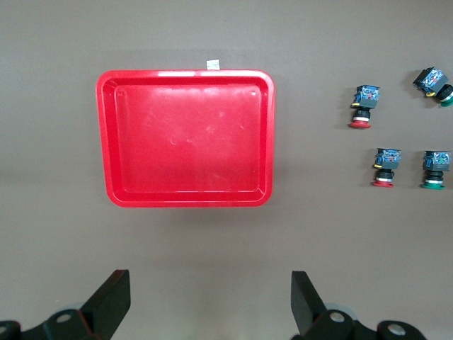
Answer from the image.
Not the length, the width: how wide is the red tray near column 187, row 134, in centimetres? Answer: 33
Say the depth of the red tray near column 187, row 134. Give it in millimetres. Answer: 552
